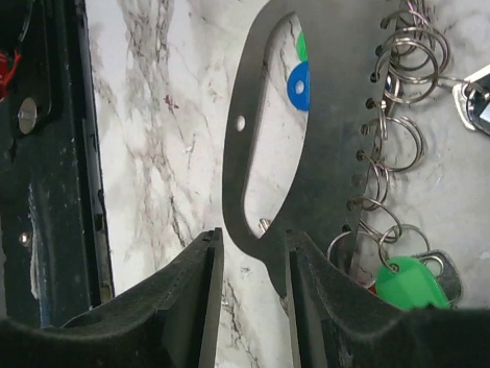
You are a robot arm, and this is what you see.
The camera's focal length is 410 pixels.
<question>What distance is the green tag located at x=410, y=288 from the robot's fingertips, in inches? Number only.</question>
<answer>2.4</answer>
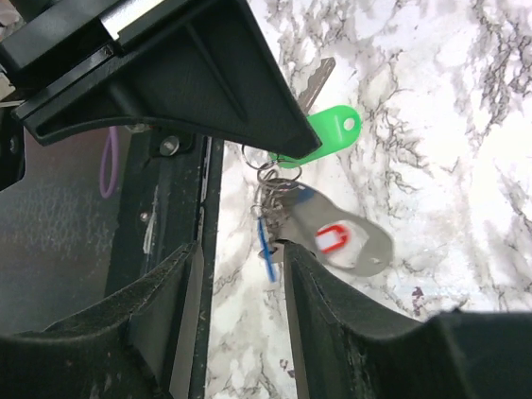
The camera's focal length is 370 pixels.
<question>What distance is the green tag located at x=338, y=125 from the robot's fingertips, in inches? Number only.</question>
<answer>3.2</answer>
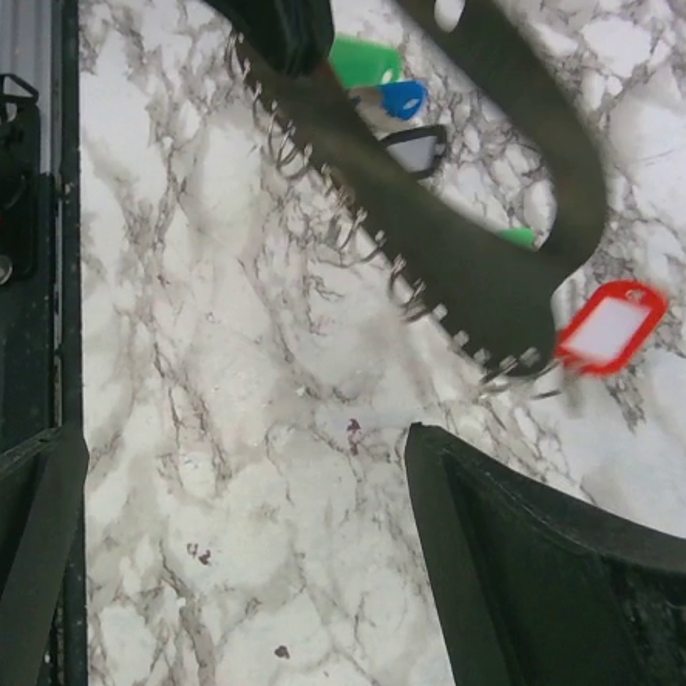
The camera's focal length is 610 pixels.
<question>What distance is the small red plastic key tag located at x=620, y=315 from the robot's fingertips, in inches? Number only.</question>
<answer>5.4</answer>
